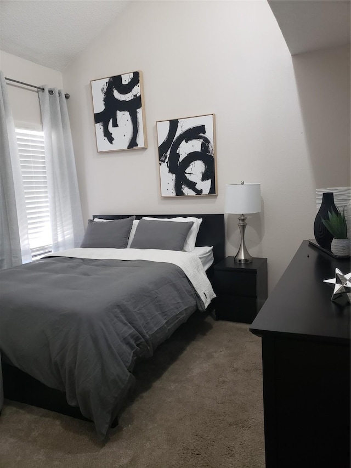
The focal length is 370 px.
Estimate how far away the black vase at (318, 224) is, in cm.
231.6
